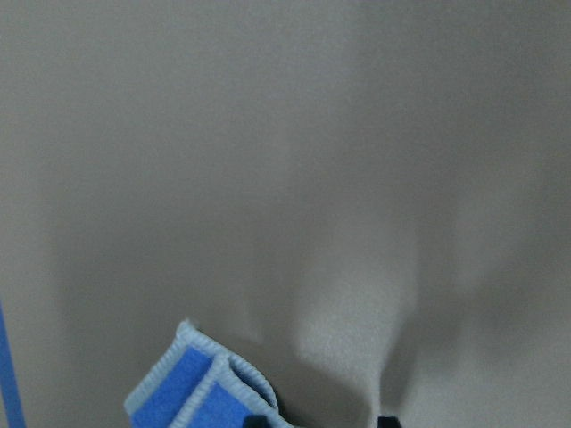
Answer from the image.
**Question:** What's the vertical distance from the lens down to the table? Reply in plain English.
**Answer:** The camera is 14.8 centimeters above the table.

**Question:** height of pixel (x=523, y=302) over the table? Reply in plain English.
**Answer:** Pixel (x=523, y=302) is 0.0 centimeters above the table.

